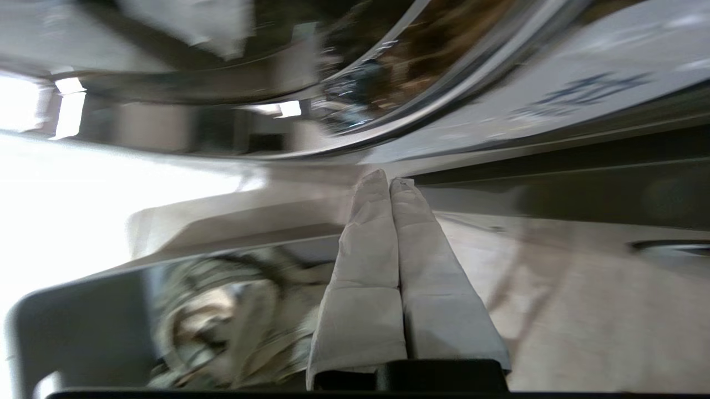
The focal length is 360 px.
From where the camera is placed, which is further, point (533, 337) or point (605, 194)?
point (533, 337)

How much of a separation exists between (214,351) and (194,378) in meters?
0.047

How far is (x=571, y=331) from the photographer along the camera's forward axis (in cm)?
79.1

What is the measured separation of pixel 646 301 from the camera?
0.836m

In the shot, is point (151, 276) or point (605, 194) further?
point (151, 276)

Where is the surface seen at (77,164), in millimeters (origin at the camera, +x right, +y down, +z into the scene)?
(-441, -66, 569)

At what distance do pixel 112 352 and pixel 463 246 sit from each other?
0.603 m

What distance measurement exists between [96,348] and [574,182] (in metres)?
0.529

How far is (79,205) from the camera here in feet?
1.868

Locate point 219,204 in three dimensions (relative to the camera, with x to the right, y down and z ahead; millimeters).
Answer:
(-238, -2, 633)

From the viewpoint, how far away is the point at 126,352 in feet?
1.610

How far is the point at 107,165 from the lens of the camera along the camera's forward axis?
1.907ft

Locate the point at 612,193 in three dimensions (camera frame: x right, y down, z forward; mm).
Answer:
(183, -9, 254)

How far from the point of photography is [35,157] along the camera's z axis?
1.818 feet

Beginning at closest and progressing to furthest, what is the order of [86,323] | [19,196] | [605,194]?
[605,194] < [86,323] < [19,196]

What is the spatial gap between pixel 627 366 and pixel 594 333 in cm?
12.4

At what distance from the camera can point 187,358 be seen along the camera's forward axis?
0.541 m

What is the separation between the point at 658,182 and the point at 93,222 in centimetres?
70.5

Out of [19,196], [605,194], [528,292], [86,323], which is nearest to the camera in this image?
[605,194]

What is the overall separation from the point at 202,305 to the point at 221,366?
102mm

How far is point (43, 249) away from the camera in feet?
1.823

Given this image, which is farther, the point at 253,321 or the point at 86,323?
the point at 253,321

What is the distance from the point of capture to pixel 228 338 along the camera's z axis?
599 mm
